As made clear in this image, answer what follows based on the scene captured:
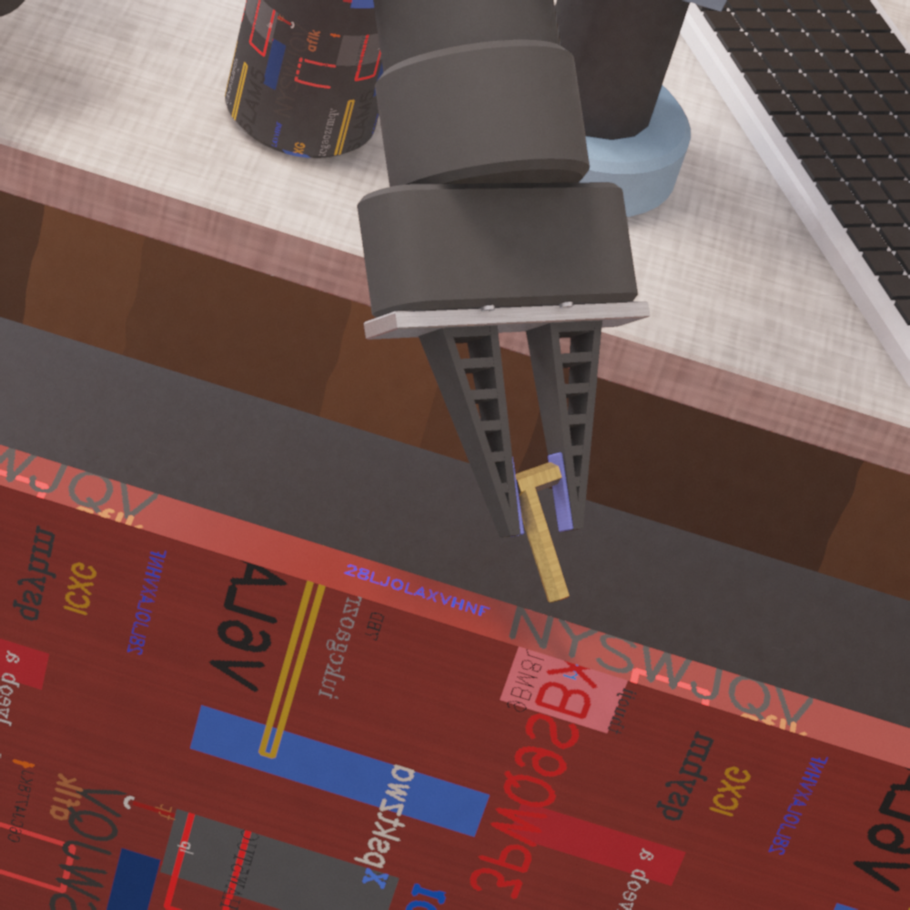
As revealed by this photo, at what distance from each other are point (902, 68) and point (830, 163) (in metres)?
0.12

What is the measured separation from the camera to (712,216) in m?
1.49

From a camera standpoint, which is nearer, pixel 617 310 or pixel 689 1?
pixel 617 310

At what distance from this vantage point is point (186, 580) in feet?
3.41

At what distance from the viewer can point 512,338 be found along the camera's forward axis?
1.41 m

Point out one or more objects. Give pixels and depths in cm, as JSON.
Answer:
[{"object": "hex key", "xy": [539, 527], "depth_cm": 101.7}]

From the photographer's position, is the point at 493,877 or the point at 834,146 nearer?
the point at 493,877

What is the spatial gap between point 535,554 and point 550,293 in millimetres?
90

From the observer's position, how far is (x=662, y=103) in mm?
1491

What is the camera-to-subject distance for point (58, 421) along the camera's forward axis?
7.373 feet

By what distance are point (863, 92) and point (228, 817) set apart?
65.3 cm

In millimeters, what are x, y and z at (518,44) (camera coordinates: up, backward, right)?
(140, -1006, 22)

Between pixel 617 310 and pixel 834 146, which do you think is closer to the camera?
pixel 617 310

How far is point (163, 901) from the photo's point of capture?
1145mm

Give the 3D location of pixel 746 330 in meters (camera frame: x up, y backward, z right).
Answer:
(0.060, -1.421, 0.140)

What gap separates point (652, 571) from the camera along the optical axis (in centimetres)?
228.1

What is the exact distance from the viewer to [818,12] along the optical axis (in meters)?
1.64
